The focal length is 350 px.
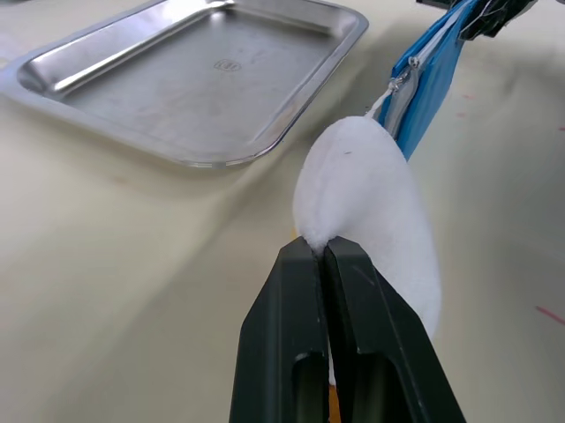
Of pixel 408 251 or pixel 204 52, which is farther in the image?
pixel 204 52

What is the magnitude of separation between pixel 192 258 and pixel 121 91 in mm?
191

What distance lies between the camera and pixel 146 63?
0.325 m

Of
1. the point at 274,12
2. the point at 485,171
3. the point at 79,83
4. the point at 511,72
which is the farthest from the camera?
the point at 274,12

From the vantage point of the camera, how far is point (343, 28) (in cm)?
38.1

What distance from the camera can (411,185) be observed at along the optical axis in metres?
0.121

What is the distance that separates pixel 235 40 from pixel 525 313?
351mm

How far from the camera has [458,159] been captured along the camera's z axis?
0.243 metres

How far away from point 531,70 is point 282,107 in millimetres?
272

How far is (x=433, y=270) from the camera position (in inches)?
4.70

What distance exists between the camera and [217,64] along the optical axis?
0.329 meters

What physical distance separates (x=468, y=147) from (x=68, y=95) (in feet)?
1.021

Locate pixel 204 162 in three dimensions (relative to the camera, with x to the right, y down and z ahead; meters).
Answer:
(-0.045, -0.027, 0.197)

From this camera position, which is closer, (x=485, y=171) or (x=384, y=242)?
(x=384, y=242)

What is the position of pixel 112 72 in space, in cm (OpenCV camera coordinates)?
(-15.3, -12.4, 30.9)

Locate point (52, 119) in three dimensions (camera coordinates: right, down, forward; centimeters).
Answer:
(-16.5, -6.5, 24.7)

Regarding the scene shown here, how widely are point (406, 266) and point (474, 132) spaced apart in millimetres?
205

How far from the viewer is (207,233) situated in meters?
0.186

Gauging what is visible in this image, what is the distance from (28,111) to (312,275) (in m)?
0.276

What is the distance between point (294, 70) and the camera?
0.325m

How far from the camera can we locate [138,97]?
28.3cm

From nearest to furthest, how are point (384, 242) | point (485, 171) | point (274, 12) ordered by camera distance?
point (384, 242) < point (485, 171) < point (274, 12)

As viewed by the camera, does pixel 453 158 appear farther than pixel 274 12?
No
